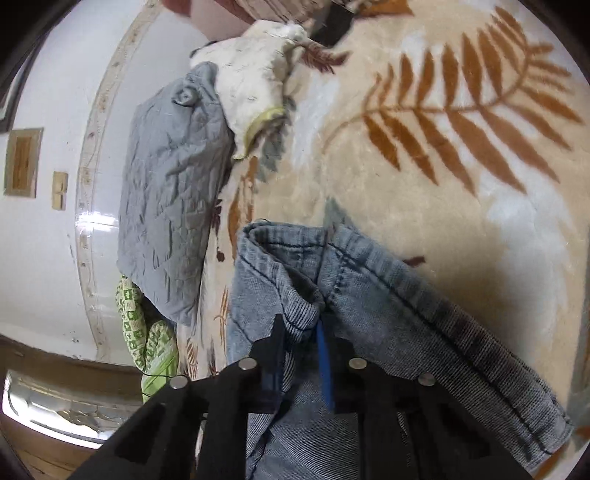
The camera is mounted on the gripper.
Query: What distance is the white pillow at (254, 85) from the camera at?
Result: Approximately 24.5 centimetres.
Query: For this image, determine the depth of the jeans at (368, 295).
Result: Approximately 11.6 centimetres.
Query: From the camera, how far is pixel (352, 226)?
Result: Approximately 14.1 centimetres.
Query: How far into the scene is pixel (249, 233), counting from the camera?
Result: Approximately 15.0 centimetres.
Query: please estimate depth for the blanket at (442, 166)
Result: Approximately 9.0 centimetres.
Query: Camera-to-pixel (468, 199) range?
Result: Approximately 8.0 centimetres.
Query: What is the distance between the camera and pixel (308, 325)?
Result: Approximately 11.2 centimetres.
